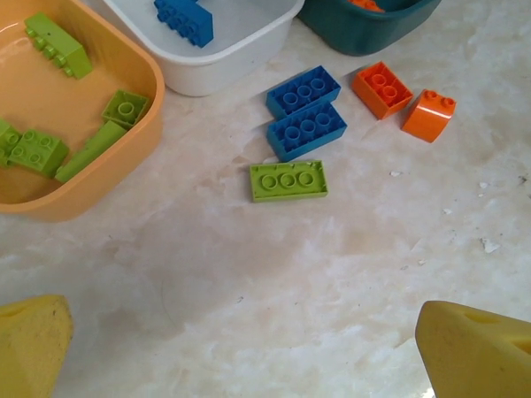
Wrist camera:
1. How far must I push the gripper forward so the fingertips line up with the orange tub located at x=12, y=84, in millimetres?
about 271 mm
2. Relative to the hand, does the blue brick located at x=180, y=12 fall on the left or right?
left
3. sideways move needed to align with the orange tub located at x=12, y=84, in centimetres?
left by 22.4 cm
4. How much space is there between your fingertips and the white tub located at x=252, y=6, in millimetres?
about 371 mm
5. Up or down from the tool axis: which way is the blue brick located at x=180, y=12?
up
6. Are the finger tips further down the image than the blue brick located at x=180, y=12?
yes
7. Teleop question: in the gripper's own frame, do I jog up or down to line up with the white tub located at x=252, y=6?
up
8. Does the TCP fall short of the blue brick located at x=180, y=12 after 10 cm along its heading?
yes
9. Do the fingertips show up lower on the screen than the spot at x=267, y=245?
yes
